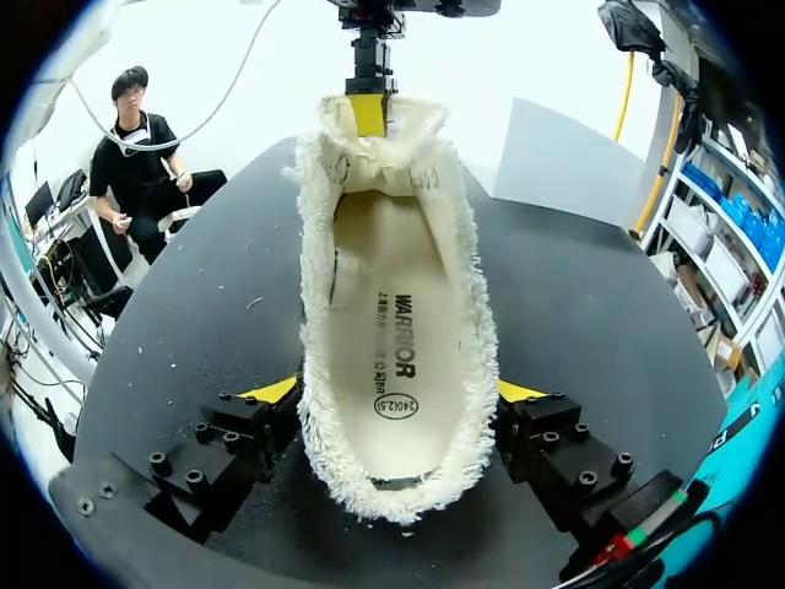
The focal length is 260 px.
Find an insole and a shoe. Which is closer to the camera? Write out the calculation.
Insole: pixel (394, 313), depth ≈ 12.7 cm
Shoe: pixel (401, 371), depth ≈ 10.7 cm
Compare the depths: 10.7 < 12.7
Closer: shoe
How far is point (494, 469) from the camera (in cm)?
9.6
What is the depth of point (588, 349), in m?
0.146
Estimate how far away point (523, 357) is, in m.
0.141
